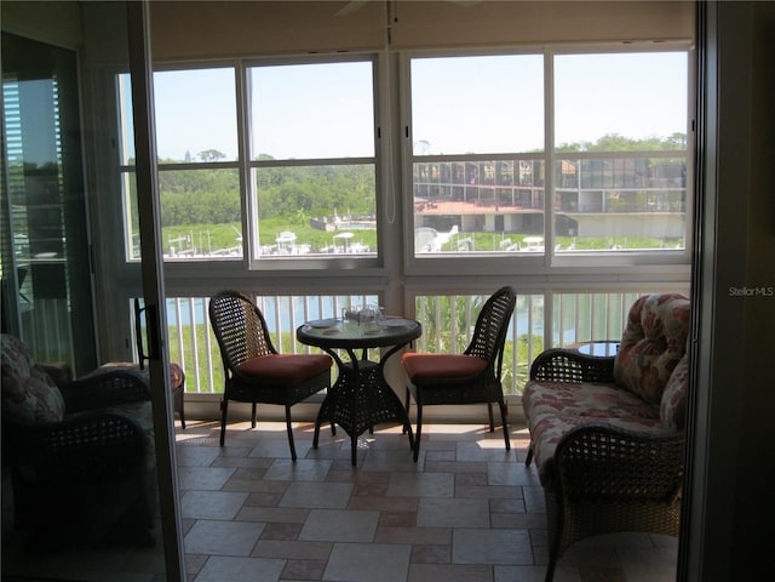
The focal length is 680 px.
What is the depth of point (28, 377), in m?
1.987
